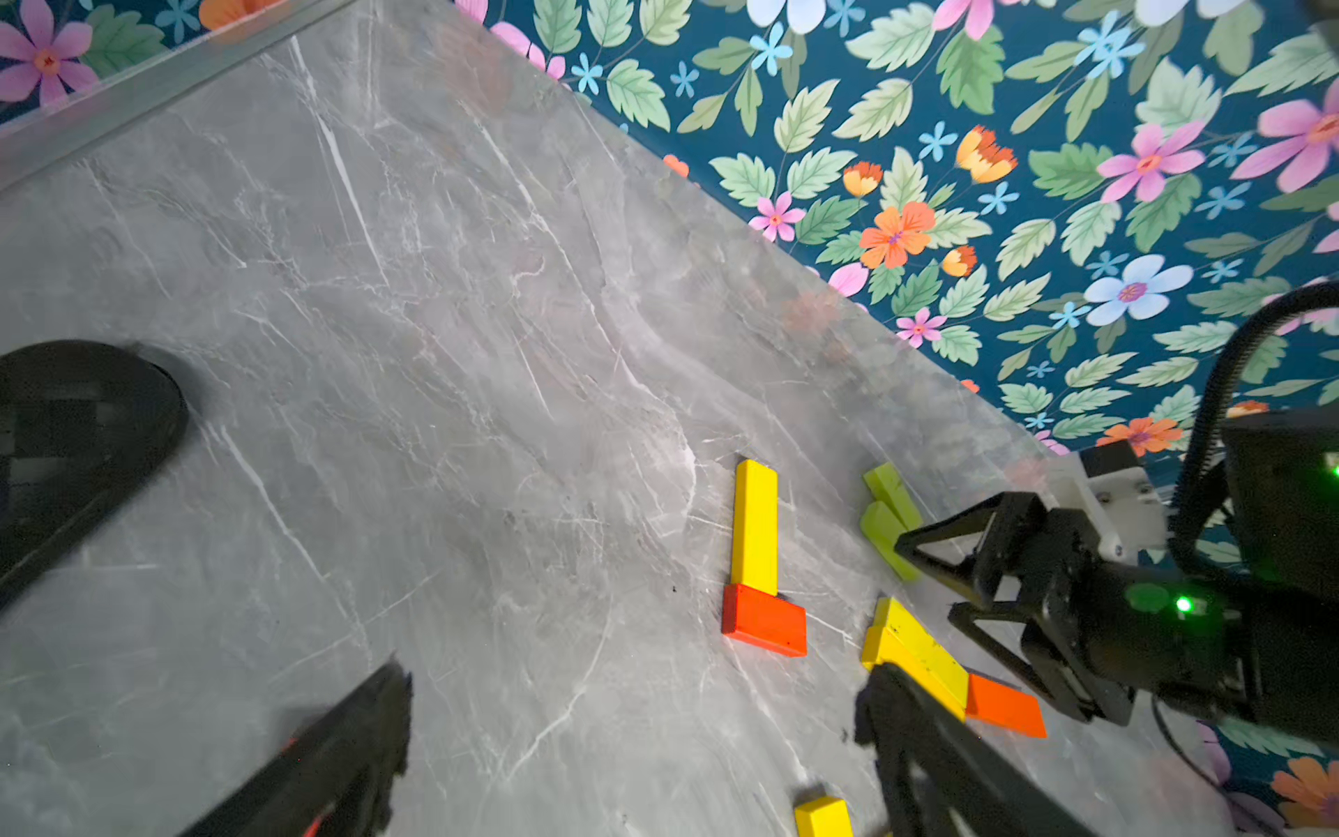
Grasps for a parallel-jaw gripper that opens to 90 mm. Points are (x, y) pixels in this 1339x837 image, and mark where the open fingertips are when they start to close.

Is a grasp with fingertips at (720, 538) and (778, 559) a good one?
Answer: Yes

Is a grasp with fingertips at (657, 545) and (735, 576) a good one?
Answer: No

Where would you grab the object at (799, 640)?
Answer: [[711, 552], [785, 578]]

